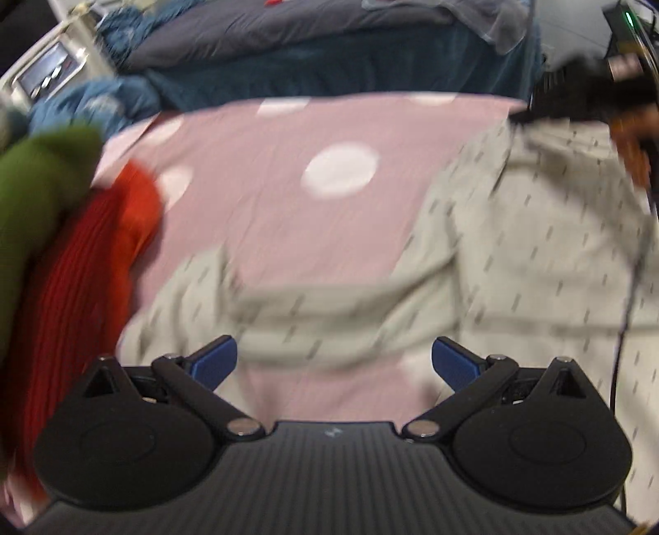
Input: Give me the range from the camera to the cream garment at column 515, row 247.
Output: 18.3 cm
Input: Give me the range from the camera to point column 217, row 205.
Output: 27.0 cm
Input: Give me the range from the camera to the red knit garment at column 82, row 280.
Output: 16.6 cm
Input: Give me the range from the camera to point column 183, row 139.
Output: 33.8 cm
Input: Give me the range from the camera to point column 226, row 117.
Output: 34.5 cm
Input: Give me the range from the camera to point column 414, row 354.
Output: 17.8 cm
